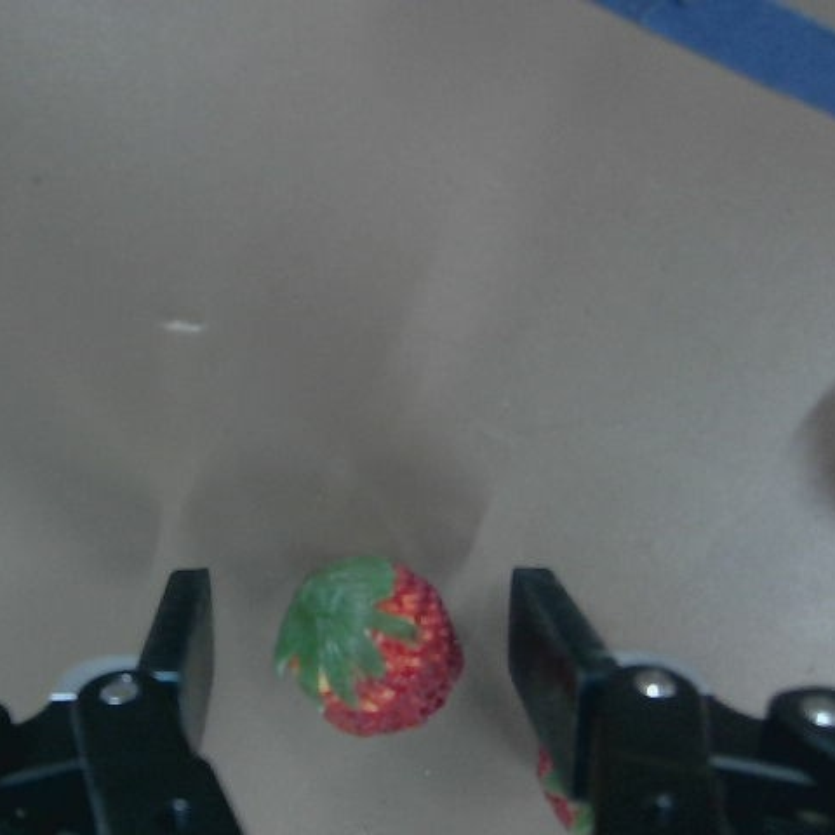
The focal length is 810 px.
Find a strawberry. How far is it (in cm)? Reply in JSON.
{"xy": [367, 644], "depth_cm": 13.7}
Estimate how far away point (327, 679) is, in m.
0.139
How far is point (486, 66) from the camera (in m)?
0.119
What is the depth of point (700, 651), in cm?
16.8
